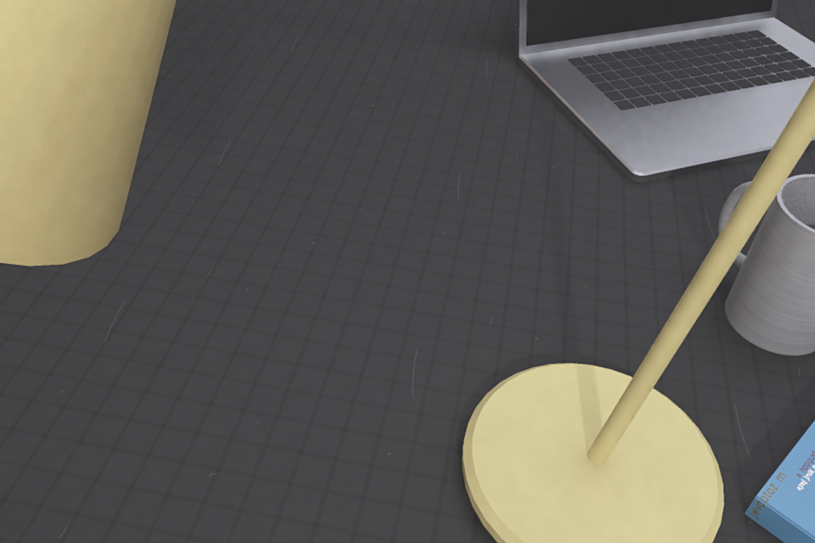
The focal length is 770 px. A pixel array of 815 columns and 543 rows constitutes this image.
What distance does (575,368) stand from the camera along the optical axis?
0.521 metres

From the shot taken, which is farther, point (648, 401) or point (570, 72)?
point (570, 72)

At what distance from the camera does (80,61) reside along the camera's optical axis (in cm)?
16.5

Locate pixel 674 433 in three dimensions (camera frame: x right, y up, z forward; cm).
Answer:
(16.8, -10.3, 48.5)

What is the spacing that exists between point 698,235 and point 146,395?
0.462 meters

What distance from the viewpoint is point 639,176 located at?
0.704m

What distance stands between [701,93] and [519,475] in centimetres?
52.9

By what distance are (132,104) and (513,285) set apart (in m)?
0.446

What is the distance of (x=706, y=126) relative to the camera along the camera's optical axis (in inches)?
30.15

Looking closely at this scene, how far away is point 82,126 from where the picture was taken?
0.173 m

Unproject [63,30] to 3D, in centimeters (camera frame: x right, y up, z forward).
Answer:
(-7.1, 5.0, 16.0)

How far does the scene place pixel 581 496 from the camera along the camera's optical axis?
17.71 inches

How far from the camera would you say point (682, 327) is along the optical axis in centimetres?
39.4

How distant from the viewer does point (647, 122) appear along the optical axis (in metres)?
0.767

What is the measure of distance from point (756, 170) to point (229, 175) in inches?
19.52

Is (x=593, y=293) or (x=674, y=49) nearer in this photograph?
(x=593, y=293)

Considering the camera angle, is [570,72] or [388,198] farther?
[570,72]
